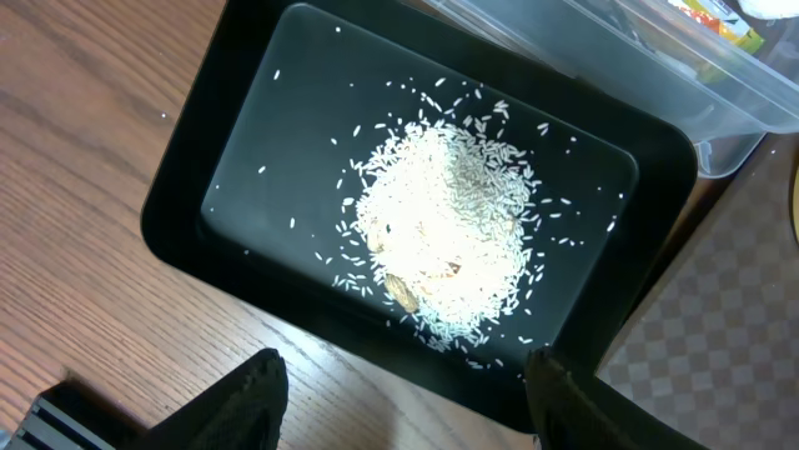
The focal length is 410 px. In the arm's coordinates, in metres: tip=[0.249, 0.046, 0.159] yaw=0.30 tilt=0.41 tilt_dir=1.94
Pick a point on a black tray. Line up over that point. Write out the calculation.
Black tray: at (217, 231)
Going straight down, the gripper lands at: (409, 266)
Gap right in the picture ~ -0.128 m
Gap up in the picture ~ 0.021 m
Picture right, in the arm's axes = (cos(yaw), sin(yaw)) = (cos(0.30), sin(0.30)) = (0.955, 0.296)
Picture up, in the arm's axes = (-sin(yaw), cos(yaw)) = (-0.296, 0.955)
Move = gap right * picture right + gap up * picture up = -0.128 * (0.955, 0.296) + 0.021 * (-0.296, 0.955) = (-0.128, -0.018) m
Target = tip + move = (0.249, 0.046) + (-0.128, -0.018) = (0.121, 0.028) m
Distance to move = sqrt((-0.128)**2 + (-0.018)**2) = 0.129 m
Lined up to begin with (within 0.02 m)? 0.129 >= 0.02, so no
